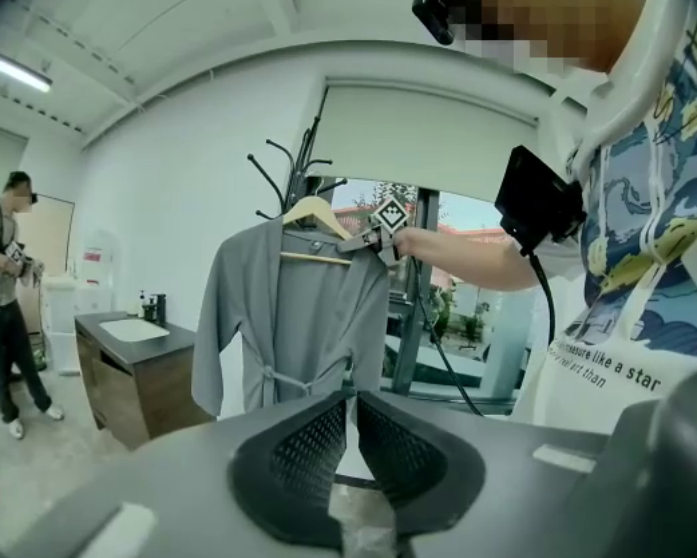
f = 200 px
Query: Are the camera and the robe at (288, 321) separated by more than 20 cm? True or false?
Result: True
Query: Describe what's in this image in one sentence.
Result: A person in a patterned shirt and pale apron reaches toward a grey garment hanging near a window, with a sink cabinet and another person off to the left.
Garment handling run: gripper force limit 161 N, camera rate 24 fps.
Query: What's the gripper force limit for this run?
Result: 161 N
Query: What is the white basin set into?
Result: The white basin is set into the dark countertop of the wooden cabinet.
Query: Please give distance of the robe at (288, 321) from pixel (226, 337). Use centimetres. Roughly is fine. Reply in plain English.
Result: The straight-line distance between the robe at (288, 321) and pixel (226, 337) is 18 cm.
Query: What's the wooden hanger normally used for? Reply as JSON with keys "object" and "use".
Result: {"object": "wooden hanger", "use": "hanging up clothes"}
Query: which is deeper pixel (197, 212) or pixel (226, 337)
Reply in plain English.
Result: Of pixel (197, 212) and pixel (226, 337), the more remote from the camera is pixel (197, 212).
